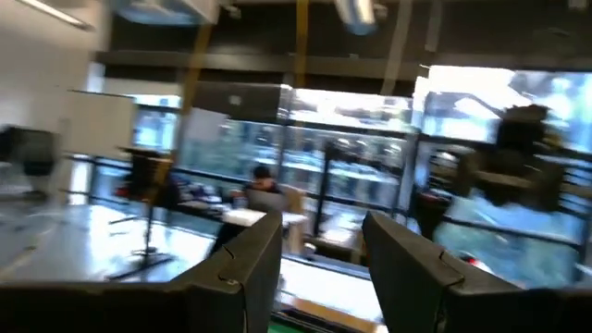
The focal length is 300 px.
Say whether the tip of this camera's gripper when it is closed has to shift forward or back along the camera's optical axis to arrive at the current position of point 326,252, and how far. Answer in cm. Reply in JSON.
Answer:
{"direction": "forward", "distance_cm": 104.8}

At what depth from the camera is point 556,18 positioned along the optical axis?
2729 millimetres

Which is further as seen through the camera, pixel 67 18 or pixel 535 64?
pixel 67 18

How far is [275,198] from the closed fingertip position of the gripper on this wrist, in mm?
2301

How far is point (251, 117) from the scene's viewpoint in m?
3.530

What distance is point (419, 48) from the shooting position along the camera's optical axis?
307.4 cm

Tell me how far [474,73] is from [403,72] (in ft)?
2.249

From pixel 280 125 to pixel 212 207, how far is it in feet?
4.845

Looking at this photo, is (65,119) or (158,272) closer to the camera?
(158,272)

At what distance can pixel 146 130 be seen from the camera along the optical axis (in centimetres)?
367.7

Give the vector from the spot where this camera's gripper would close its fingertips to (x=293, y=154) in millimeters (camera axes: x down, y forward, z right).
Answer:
(-198, 3360, -70)

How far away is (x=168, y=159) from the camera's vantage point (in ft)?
7.311

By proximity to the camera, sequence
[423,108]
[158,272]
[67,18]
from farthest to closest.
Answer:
1. [67,18]
2. [423,108]
3. [158,272]

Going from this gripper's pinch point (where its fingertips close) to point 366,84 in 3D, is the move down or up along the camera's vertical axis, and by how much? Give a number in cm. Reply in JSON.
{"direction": "up", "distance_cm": 93.1}

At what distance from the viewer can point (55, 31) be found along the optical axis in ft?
11.562

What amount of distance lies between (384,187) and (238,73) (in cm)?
210.9

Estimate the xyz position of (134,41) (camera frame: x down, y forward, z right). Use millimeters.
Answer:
(-1643, 3801, -2103)

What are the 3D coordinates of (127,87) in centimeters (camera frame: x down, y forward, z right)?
(-106.4, 385.1, -222.4)

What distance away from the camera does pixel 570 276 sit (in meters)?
2.814

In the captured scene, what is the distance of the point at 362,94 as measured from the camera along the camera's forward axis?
10.672 feet

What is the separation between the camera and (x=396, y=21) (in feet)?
10.189

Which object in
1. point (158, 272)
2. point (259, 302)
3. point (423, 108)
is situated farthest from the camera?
point (423, 108)

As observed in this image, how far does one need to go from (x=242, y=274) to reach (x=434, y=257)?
0.140ft

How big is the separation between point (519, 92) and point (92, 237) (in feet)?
15.078

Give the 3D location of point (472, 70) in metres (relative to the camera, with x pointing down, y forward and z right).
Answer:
(-0.992, 2.985, 1.741)

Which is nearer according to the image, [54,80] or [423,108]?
[423,108]

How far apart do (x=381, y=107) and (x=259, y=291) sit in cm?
334.9
